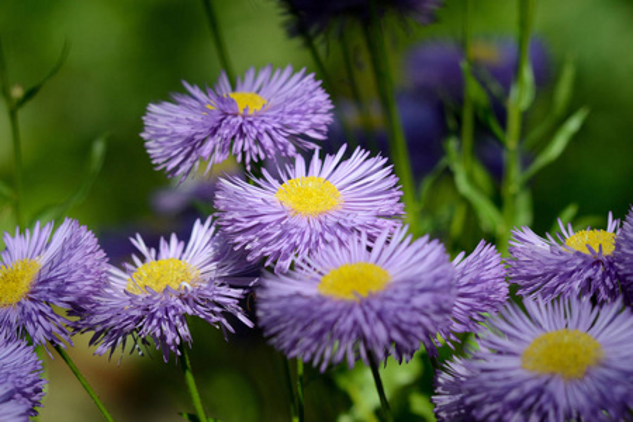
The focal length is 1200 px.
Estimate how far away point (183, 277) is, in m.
0.27
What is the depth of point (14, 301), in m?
0.27
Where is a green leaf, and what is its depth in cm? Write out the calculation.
Position in the image: (473, 192)
Edges: (445, 144), (494, 229)
Size in the image = √((494 − 445)² + (229 − 144)²) = 98 px
Real size ≈ 2.9 cm
Distance = focal length × real size ÷ size in the image = 1200 × 2.9 ÷ 98 = 35.5 cm
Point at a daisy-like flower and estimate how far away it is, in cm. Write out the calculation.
Position in the image: (359, 300)
Edges: (259, 322), (452, 280)
Size in the image = √((452 − 259)² + (322 − 280)²) = 198 px
Real size ≈ 3.8 cm
Distance = focal length × real size ÷ size in the image = 1200 × 3.8 ÷ 198 = 23.0 cm
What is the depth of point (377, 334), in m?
0.23
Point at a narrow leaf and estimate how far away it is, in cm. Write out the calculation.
Position in the image: (556, 144)
Edges: (523, 182), (587, 109)
Size in the image = √((587 − 523)² + (182 − 109)²) = 97 px
Real size ≈ 2.9 cm
Distance = focal length × real size ÷ size in the image = 1200 × 2.9 ÷ 97 = 35.9 cm
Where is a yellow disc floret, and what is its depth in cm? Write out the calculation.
Position in the image: (563, 353)
Edges: (521, 357), (602, 350)
Size in the image = √((602 − 521)² + (357 − 350)²) = 81 px
Real size ≈ 1.6 cm
Distance = focal length × real size ÷ size in the image = 1200 × 1.6 ÷ 81 = 23.7 cm
